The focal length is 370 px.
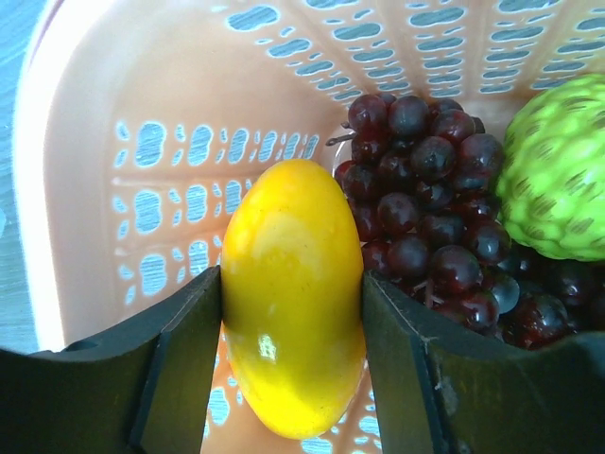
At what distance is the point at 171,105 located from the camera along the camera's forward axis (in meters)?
0.113

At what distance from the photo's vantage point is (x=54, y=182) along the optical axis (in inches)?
3.71

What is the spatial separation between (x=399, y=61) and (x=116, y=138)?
0.324ft

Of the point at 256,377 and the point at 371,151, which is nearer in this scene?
the point at 256,377

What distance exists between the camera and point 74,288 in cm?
10.2

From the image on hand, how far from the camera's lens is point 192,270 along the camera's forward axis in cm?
14.2

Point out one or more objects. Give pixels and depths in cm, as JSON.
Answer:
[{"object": "bumpy green fruit", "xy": [558, 180], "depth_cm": 12.9}, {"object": "smooth yellow fruit", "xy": [292, 274], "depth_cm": 12.3}, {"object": "pink basket", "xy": [123, 142], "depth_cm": 10.7}]

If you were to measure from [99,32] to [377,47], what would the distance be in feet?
0.264

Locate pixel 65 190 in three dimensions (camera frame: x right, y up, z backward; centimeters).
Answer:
(-6.1, 1.1, -9.7)

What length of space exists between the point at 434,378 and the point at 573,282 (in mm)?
133

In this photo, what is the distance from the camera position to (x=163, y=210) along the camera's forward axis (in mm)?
127

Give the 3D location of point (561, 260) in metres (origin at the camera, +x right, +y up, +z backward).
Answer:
(0.120, -0.013, -0.167)

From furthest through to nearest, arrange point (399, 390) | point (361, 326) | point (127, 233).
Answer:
point (361, 326), point (127, 233), point (399, 390)

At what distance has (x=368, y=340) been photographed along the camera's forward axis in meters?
0.132

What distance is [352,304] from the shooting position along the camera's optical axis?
13.4cm

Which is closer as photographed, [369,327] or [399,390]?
[399,390]

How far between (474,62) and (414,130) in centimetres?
3.4

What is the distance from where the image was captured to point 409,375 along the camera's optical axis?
0.084 metres
